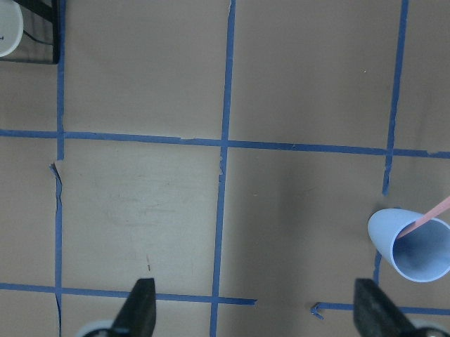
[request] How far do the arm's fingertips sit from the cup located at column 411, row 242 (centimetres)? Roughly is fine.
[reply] 39 cm.
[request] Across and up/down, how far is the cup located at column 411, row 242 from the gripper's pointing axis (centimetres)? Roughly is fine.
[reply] 25 cm to the right; 8 cm down.
